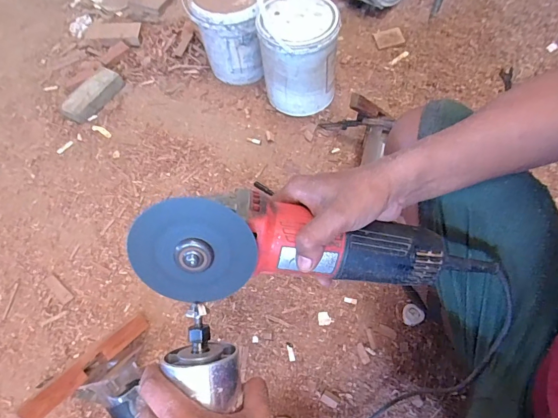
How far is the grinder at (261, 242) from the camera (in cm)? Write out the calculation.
Edges: (152, 290), (494, 264)
True span: about 29.2 cm
Apparent span = sqrt((494 - 152)^2 + (290 - 264)^2) = 343 px
Focal length: about 370 px
Depth = focal length * true span / apparent span = 370 * 29.2 / 343 = 31.5 cm
